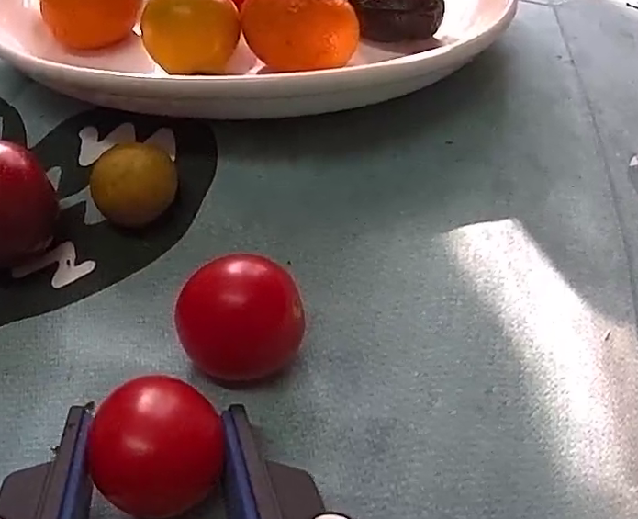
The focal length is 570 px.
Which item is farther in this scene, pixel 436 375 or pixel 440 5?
pixel 440 5

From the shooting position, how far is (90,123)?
0.641 feet

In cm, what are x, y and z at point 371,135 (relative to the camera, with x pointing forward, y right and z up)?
(19.5, 1.9, 4.3)

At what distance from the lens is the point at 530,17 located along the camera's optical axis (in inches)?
10.28

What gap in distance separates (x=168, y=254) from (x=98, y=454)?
76 millimetres

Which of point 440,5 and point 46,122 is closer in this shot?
point 46,122

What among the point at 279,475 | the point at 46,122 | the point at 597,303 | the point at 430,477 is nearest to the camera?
the point at 279,475

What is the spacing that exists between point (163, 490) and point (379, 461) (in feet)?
0.164

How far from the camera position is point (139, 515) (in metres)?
0.099

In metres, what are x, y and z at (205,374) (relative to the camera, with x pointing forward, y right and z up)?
(0.137, -0.028, -0.029)

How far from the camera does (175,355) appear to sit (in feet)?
0.464

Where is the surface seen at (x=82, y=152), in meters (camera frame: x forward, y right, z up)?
(0.188, -0.084, 0.040)

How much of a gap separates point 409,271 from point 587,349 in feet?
0.182

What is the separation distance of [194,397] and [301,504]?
0.033 meters

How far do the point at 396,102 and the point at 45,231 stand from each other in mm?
133

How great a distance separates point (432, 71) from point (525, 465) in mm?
120

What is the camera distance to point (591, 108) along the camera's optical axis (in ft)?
0.688

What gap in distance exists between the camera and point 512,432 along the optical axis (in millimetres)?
126

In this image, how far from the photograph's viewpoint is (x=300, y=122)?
0.648 feet

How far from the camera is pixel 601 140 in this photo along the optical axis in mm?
197

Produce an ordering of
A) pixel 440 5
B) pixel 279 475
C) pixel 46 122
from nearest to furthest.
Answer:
pixel 279 475, pixel 46 122, pixel 440 5

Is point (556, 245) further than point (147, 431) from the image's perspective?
Yes

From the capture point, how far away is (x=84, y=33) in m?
0.211
